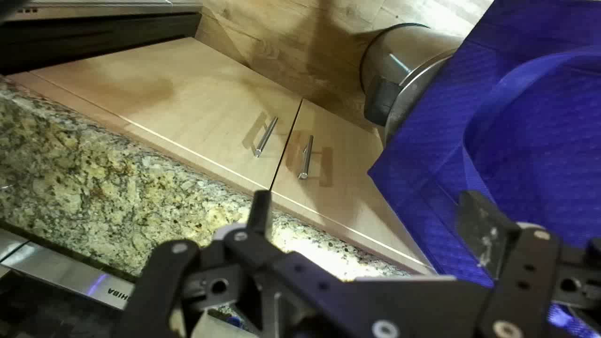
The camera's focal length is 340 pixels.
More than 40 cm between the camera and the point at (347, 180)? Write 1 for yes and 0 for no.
1

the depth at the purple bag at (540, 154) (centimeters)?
35.0 cm.

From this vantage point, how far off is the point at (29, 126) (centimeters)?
42.6 cm.

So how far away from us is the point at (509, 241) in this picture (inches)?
4.9 in.

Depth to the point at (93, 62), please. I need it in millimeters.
639 mm.

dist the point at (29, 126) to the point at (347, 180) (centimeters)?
54.5 cm.

